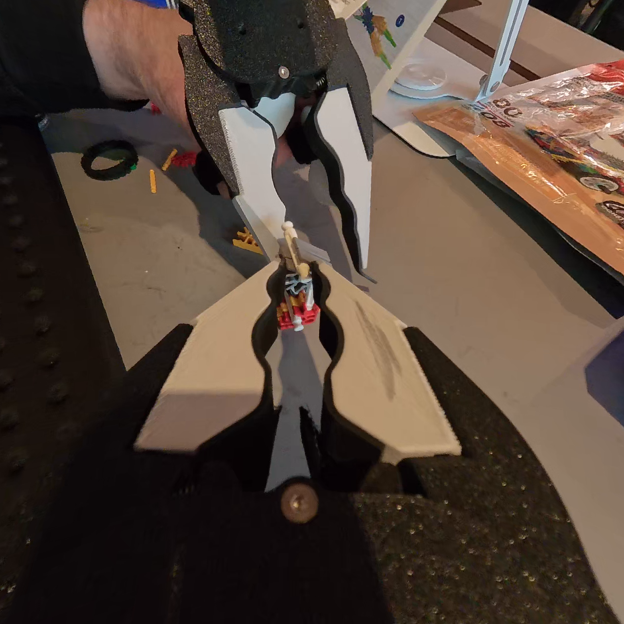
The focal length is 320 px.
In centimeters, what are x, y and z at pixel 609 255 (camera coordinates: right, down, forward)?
(20.2, -3.9, 22.5)

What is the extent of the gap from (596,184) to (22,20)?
44.0 centimetres

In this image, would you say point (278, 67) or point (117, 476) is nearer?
point (117, 476)

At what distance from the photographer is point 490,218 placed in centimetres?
26.8

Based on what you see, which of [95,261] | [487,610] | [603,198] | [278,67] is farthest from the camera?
[603,198]

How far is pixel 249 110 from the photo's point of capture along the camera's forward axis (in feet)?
0.522

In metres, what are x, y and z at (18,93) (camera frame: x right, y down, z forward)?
(-0.212, -0.157, 0.217)

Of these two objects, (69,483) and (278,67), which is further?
(278,67)

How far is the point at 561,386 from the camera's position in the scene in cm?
20.6

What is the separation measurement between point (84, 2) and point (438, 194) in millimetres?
282

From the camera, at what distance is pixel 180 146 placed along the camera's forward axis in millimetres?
286

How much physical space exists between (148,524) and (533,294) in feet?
0.871

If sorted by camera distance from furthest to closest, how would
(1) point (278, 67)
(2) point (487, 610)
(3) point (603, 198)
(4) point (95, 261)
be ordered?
(3) point (603, 198)
(4) point (95, 261)
(1) point (278, 67)
(2) point (487, 610)

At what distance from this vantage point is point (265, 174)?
0.538 feet

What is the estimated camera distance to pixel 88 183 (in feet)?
0.844

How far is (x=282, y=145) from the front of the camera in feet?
0.677

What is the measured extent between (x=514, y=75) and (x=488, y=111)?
107mm

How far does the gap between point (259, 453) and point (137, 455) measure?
0.400 feet

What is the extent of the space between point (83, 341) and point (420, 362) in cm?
18.4

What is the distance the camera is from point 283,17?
15.0 centimetres

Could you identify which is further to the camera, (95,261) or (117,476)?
(95,261)

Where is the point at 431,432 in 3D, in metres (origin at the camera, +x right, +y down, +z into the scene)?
(0.024, 0.025, 0.069)

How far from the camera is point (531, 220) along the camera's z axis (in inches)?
10.62
